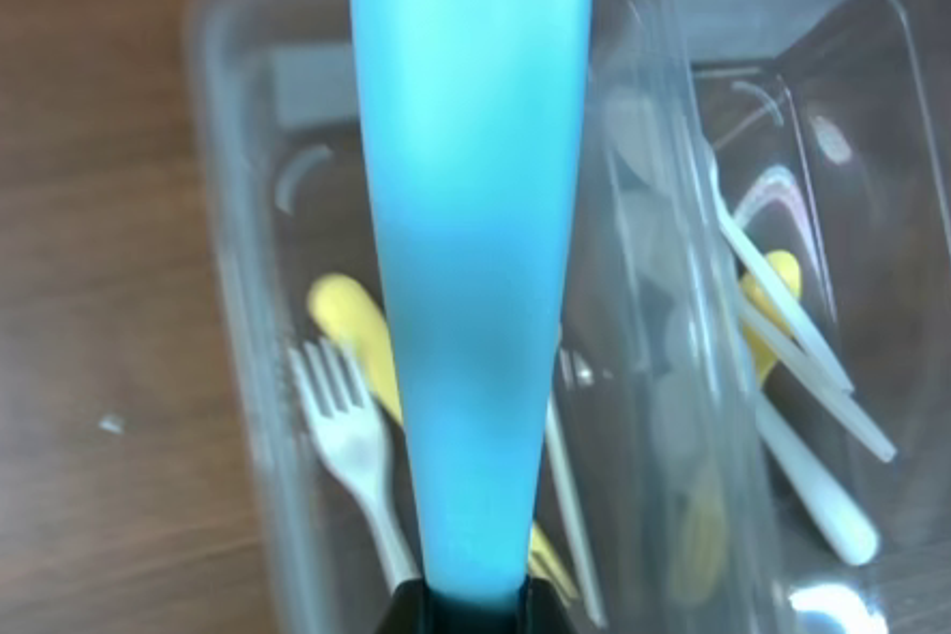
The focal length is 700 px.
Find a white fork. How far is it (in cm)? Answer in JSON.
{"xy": [348, 433], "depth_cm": 28.1}
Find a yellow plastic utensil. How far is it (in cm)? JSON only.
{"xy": [344, 310], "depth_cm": 28.1}
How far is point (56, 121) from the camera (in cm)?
26.1
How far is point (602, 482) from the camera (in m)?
0.30
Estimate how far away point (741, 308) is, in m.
0.31
